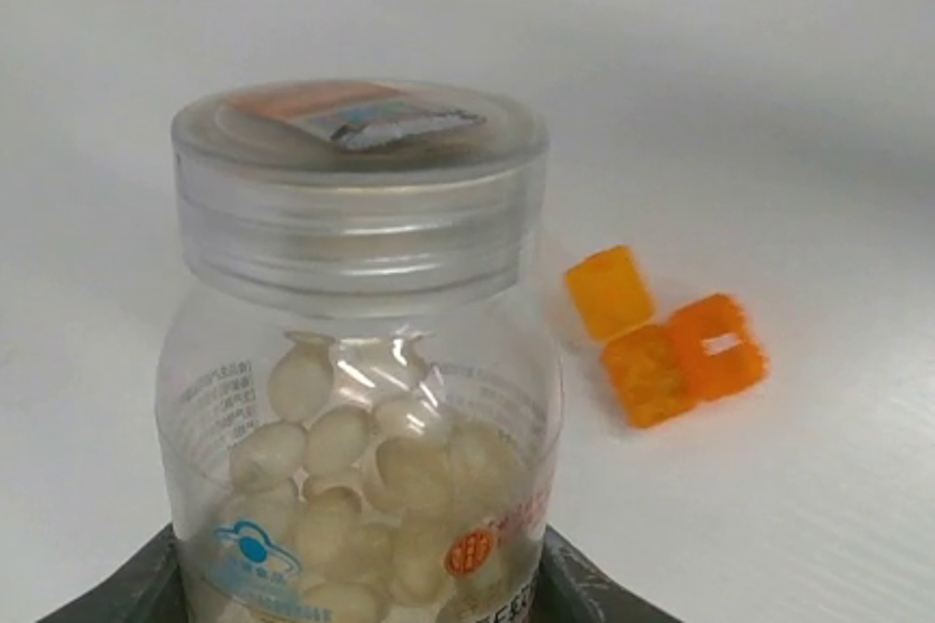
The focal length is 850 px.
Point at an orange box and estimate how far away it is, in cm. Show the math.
Pixel: (611, 295)
Endpoints: (578, 308), (642, 278)
Span in pixels = √((642 − 578)² + (308 − 278)²) = 71 px
True span ≈ 2.8 cm
Distance = focal length × true span ÷ span in pixels = 850 × 2.8 ÷ 71 = 33.5 cm
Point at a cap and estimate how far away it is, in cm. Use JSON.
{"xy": [336, 197], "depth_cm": 7.8}
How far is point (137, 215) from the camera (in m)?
0.48
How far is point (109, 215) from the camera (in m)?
0.49
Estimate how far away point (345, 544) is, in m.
0.10
